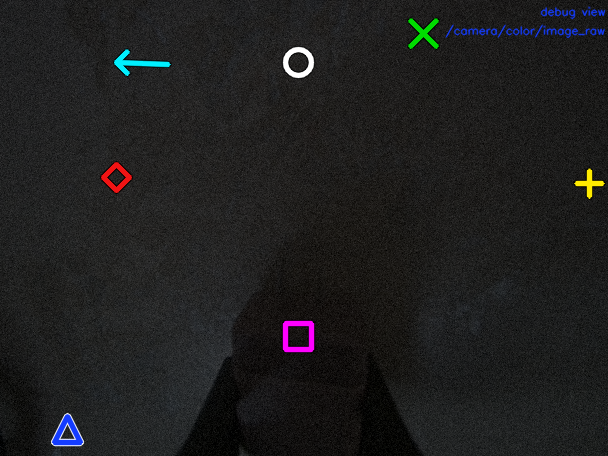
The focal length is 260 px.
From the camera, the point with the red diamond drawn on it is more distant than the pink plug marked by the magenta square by 1 inch.
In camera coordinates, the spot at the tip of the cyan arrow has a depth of 4 inches.
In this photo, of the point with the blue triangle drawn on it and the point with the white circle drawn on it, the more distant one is the point with the blue triangle drawn on it.
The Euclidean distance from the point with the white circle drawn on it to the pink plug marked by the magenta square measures 3 inches.
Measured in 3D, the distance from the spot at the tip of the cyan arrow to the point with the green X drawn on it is 4 inches.
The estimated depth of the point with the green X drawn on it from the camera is 3 inches.
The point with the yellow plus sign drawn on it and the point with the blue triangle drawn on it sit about 10 inches from each other.
